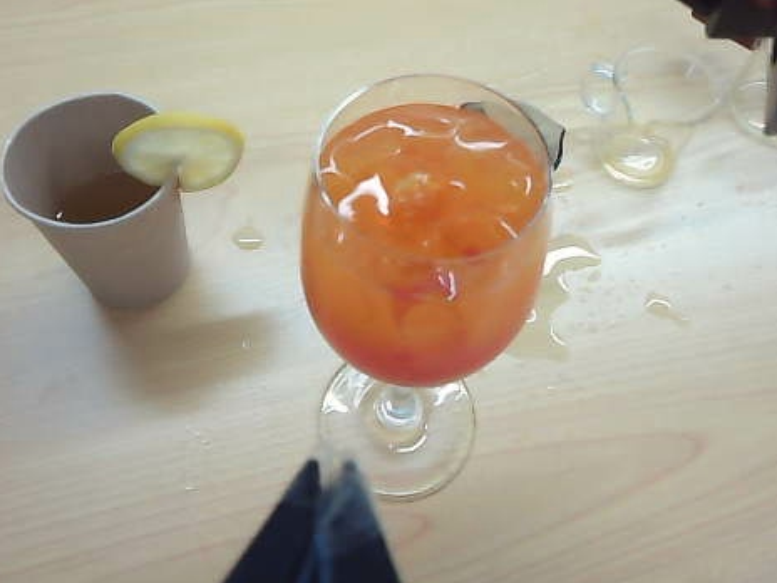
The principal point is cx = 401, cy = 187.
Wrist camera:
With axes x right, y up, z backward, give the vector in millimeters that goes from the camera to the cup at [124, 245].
[-120, -25, -331]

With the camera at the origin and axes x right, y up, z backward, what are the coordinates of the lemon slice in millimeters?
[-87, 17, -326]

